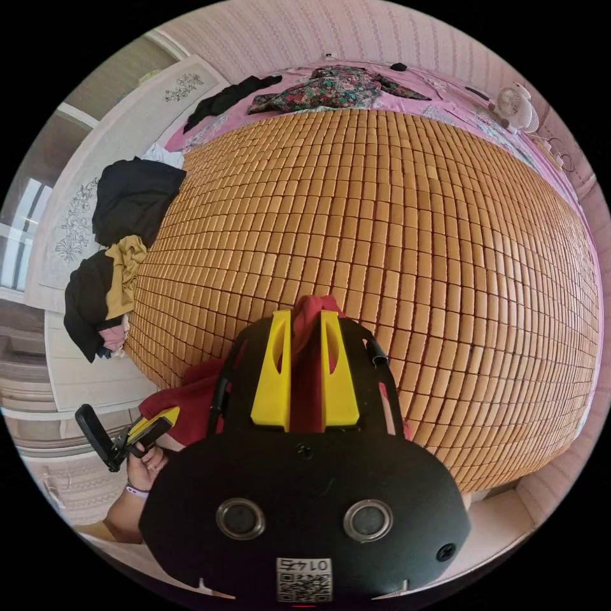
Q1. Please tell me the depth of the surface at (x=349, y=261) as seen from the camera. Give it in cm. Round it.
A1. 24

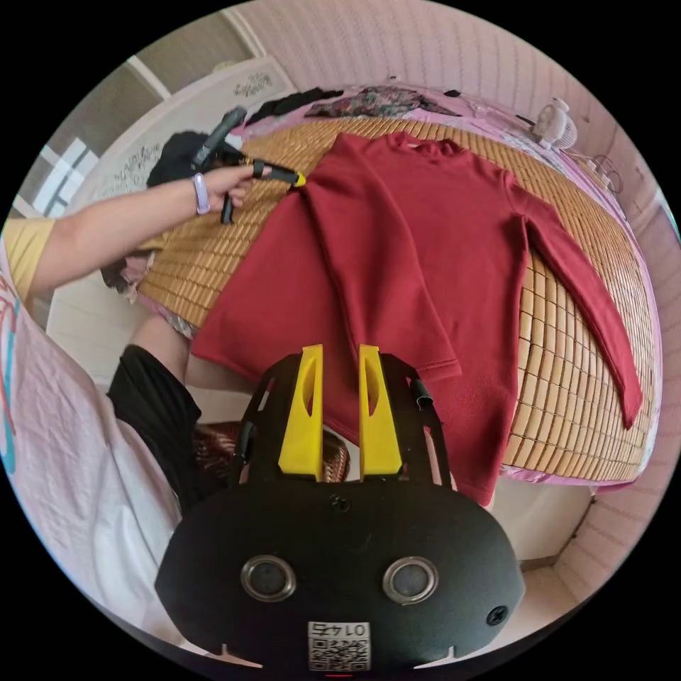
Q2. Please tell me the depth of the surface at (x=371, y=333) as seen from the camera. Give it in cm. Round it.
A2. 23

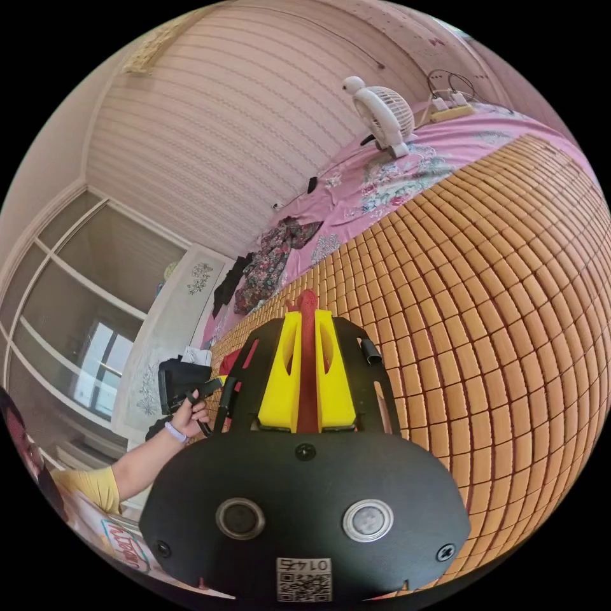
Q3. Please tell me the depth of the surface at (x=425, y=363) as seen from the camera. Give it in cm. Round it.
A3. 18

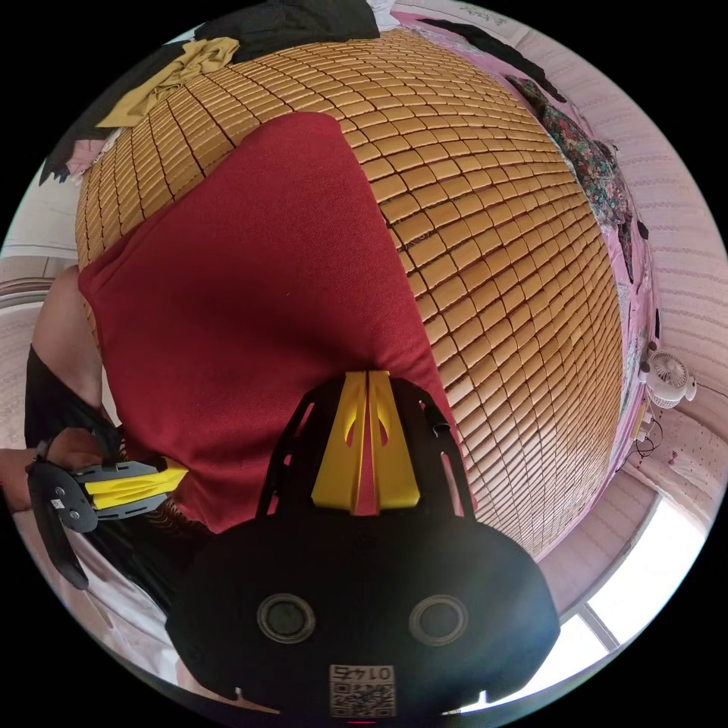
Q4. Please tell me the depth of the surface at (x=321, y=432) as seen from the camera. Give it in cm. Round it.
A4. 8

